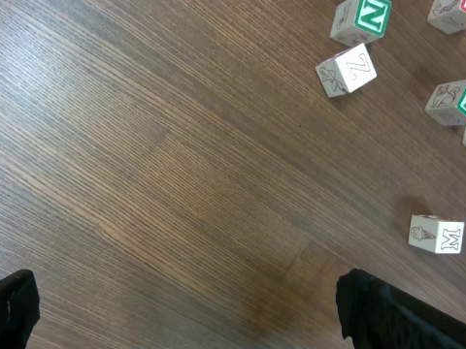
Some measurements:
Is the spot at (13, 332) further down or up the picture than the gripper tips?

down

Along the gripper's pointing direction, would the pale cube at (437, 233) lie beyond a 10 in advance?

no

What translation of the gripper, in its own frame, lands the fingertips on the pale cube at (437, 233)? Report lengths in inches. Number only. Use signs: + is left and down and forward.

-8.8, 3.9, 6.4

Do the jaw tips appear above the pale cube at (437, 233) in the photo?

no

